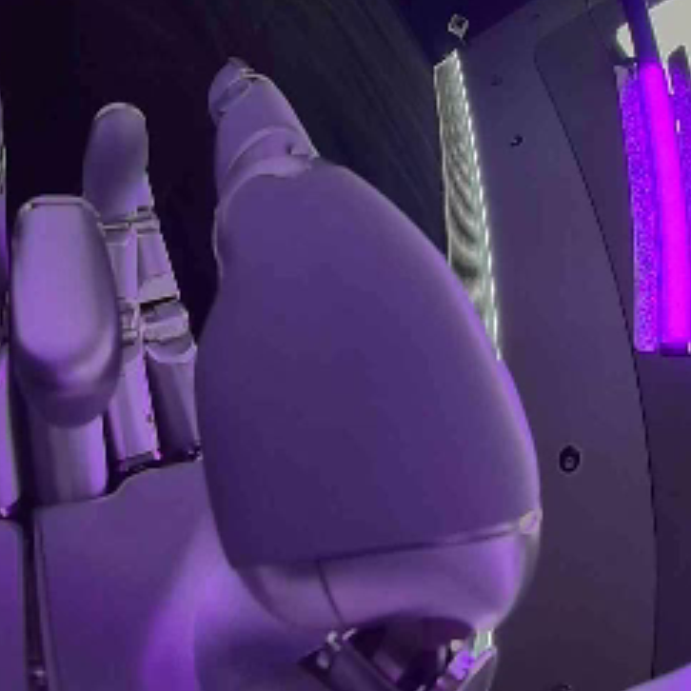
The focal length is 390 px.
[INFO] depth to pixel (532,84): 2.23 m
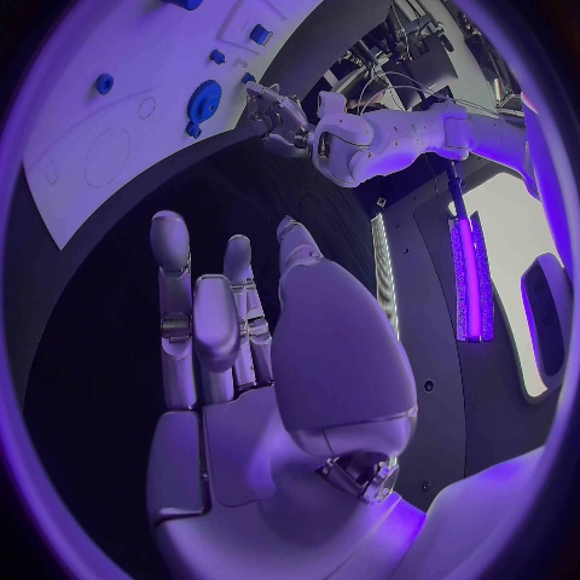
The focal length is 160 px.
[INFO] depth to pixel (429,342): 1.24 m
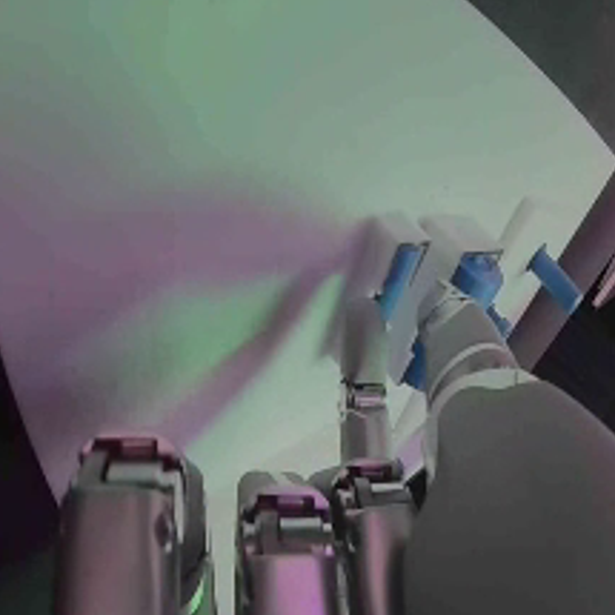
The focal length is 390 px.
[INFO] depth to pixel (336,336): 0.16 m
